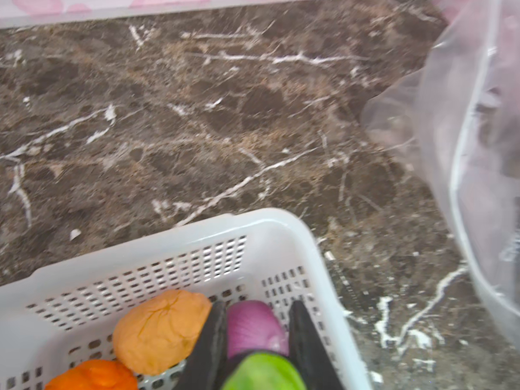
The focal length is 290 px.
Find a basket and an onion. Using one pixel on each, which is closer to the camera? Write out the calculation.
Basket: pixel (36, 325), depth ≈ 22.8 cm
Onion: pixel (254, 327), depth ≈ 7.9 cm
Comparison: 7.9 < 22.8
Answer: onion
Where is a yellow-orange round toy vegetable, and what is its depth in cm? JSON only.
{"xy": [157, 332], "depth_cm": 22.9}
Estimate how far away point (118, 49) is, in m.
0.41
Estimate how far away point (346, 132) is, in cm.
43.6
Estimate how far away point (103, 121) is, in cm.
36.4
